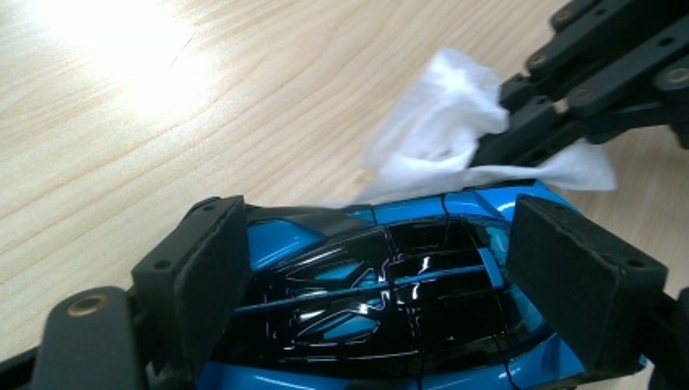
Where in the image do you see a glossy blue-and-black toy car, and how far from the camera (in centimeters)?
(382, 299), 9.1 centimeters

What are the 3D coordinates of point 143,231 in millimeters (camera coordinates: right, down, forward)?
(-74, 13, 130)

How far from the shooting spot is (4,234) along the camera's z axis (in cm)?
12.4

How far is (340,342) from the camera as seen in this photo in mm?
89

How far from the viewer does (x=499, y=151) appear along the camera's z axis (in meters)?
0.111

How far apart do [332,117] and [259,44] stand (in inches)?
2.54

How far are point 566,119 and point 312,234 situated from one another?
0.088 meters

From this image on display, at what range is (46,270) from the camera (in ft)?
0.391

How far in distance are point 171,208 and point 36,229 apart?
46 millimetres

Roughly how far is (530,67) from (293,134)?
0.100 m

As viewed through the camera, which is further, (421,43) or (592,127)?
(421,43)

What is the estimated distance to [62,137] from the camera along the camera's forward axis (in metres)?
0.148

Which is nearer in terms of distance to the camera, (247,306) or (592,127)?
(247,306)

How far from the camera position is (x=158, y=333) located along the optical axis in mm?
61

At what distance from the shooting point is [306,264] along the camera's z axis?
9.9 centimetres

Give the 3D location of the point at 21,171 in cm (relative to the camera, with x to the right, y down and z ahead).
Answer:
(-12.7, -0.9, 13.8)

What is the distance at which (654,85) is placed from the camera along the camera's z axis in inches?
3.76

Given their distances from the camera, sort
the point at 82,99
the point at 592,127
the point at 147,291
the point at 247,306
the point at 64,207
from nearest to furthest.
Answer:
1. the point at 147,291
2. the point at 247,306
3. the point at 592,127
4. the point at 64,207
5. the point at 82,99
